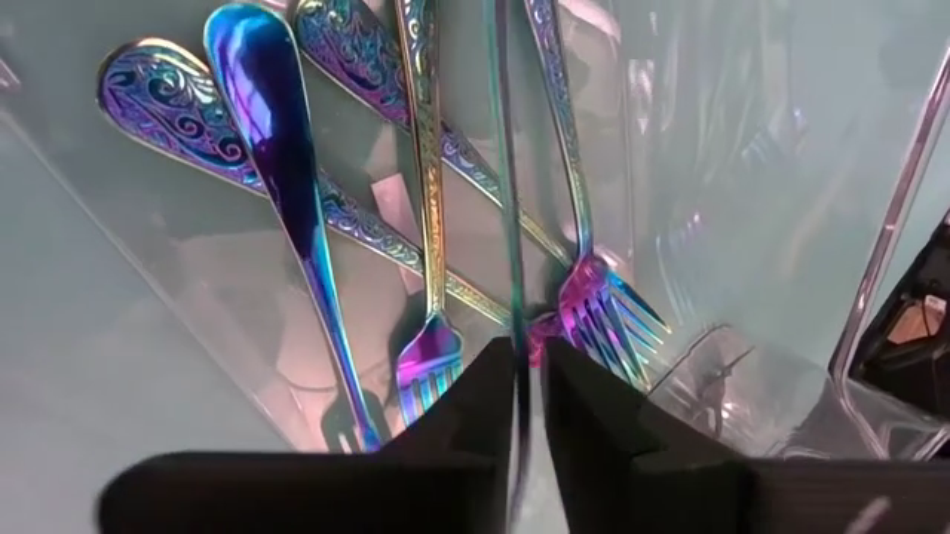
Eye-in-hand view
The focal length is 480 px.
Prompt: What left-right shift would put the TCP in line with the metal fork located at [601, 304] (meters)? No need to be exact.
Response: Probably 0.04 meters right.

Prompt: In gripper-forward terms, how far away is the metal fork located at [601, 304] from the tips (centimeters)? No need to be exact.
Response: Roughly 8 centimeters.

